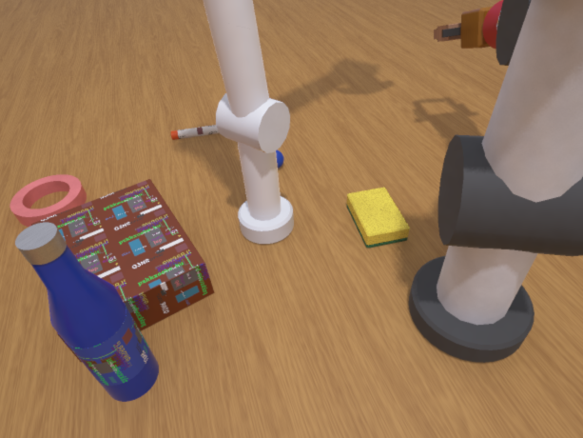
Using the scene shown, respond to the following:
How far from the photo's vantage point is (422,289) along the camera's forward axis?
19.40 inches

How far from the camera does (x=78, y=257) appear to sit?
52.6 centimetres

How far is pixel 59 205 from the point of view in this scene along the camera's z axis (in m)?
0.671

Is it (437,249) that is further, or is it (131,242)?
(437,249)

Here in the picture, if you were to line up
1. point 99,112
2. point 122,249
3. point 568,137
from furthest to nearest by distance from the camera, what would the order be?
point 99,112 > point 122,249 > point 568,137

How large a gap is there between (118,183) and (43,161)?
0.200m

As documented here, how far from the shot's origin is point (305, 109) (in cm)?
91.4

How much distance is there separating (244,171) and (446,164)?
261 millimetres

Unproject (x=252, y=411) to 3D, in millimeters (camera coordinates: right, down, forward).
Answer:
(-42, 206, 432)

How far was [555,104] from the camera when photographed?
0.267 meters

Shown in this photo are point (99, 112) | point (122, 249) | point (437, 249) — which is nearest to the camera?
point (122, 249)

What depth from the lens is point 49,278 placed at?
32.5 centimetres

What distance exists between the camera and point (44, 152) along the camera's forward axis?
83.9 centimetres

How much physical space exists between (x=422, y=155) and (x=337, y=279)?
0.339 metres

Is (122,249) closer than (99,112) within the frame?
Yes

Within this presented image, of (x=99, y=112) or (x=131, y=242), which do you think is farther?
(x=99, y=112)

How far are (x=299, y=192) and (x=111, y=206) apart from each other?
0.975 feet

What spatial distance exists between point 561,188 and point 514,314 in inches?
7.92

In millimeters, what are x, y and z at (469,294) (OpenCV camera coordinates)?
(189, 80, 428)

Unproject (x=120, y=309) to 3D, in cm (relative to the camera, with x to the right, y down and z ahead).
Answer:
(-16.2, 8.6, 38.2)

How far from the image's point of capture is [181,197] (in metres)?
0.706

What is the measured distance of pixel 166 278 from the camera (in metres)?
0.492

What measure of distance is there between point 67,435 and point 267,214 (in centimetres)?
35.0
